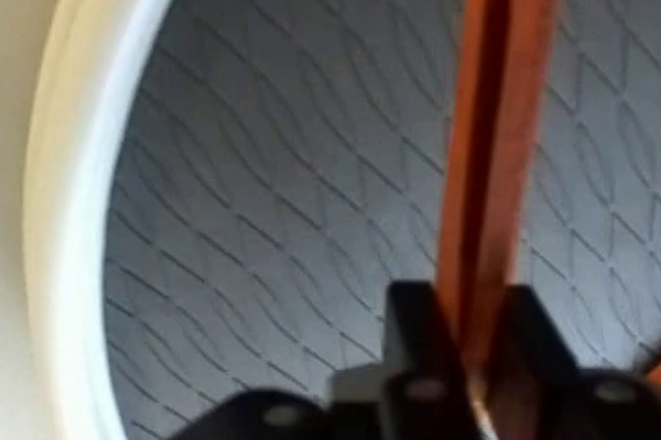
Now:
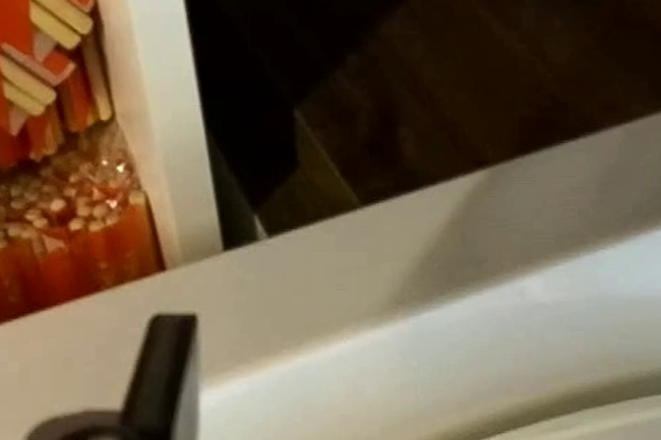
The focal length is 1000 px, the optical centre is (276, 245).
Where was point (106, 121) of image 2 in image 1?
out of view
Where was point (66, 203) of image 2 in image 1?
out of view
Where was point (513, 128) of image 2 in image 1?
out of view
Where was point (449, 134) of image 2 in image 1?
out of view
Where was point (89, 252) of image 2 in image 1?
out of view
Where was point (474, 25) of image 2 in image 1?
out of view
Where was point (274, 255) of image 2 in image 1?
out of view
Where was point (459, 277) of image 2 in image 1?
out of view
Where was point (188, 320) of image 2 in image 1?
moved
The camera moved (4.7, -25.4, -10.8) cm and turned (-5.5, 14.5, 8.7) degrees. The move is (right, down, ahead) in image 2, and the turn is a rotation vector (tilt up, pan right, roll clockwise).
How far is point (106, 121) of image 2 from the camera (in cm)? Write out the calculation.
Same point in image 1: out of view, so can't triangulate
Depth: about 32.7 cm
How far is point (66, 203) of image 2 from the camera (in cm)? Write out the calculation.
Same point in image 1: out of view, so can't triangulate
Depth: about 31.2 cm
